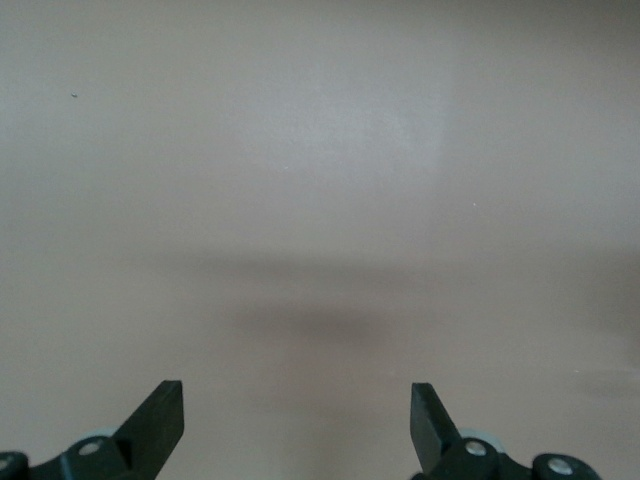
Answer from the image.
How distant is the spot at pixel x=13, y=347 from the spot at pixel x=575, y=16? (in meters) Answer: 0.944 m or so.
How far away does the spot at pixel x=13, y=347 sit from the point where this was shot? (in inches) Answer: The depth is 23.6 in.
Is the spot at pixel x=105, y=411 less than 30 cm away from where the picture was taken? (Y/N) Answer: N
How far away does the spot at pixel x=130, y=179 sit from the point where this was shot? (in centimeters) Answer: About 55.5 cm from the camera.
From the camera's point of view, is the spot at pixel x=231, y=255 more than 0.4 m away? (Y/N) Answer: Y
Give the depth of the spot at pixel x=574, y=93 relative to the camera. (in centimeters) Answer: Roughly 52.7 cm.
